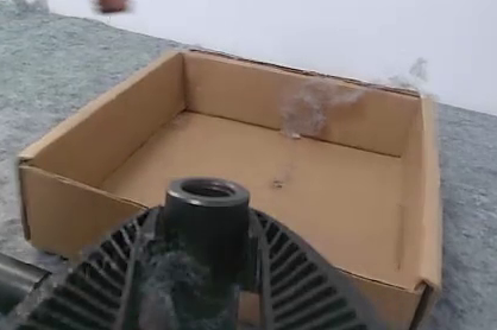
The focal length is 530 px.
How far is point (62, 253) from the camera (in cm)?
22.7
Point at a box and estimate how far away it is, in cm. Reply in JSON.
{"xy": [334, 156], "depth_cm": 33.6}
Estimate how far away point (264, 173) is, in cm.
31.2
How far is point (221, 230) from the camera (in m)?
0.12
